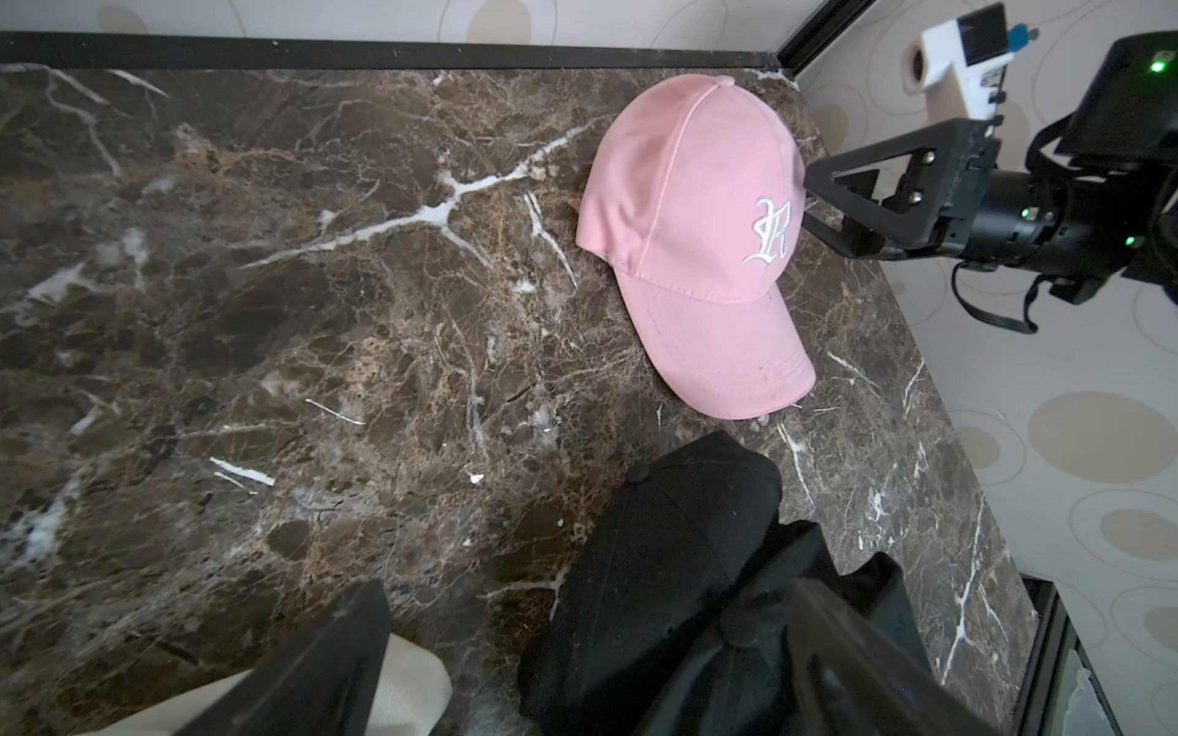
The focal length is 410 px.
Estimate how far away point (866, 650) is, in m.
0.071
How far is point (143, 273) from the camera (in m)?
0.183
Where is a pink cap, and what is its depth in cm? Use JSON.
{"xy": [693, 203], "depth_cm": 25.3}
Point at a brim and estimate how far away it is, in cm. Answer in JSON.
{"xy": [730, 359], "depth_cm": 30.1}
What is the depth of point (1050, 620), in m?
0.507
